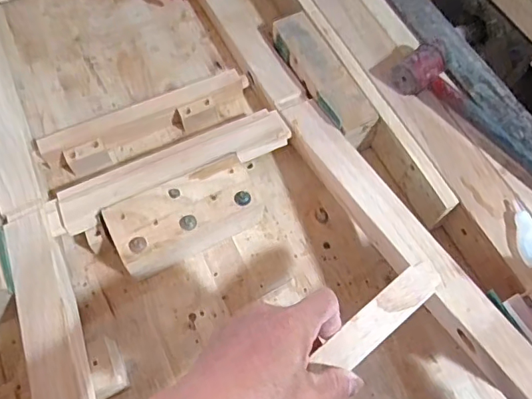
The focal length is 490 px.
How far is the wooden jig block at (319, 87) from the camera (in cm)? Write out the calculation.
Edges: (278, 19), (365, 138)
Physical size ≈ 20.4 cm
Size in pixels = √((365 - 278)² + (138 - 19)²) = 147 px
Depth = focal length × physical size / size in pixels = 490 × 20.4 / 147 = 68.0 cm
